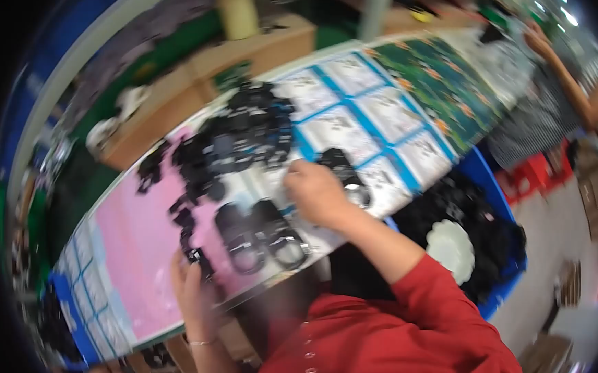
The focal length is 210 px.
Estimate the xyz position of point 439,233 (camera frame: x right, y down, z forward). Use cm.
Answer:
(46.6, 15.2, 57.6)

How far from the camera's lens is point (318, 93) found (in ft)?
1.470

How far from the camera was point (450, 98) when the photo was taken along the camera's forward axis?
0.434 meters

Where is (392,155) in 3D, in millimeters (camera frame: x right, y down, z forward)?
(188, -66, 394)

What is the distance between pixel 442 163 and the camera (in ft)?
1.258

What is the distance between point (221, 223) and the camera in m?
0.366

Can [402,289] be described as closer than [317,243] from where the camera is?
Yes

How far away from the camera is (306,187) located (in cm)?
29.6

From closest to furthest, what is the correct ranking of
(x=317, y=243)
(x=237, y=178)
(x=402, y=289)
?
(x=402, y=289) < (x=317, y=243) < (x=237, y=178)

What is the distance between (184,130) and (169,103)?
0.262 ft

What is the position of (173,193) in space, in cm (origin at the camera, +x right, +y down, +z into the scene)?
(-26.5, 1.2, 38.8)

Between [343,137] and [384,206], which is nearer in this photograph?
[384,206]

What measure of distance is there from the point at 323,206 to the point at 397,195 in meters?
0.173

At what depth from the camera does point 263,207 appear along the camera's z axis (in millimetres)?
373

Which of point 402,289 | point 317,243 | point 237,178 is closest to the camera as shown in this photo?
point 402,289

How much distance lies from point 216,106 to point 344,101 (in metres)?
0.295

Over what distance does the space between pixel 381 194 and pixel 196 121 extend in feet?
1.413

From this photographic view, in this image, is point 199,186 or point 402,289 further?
point 199,186

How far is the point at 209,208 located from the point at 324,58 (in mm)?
462

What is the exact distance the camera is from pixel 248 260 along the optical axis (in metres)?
0.347

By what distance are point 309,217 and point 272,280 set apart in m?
0.143

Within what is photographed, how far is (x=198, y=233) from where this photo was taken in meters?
0.366

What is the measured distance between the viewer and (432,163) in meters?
0.382
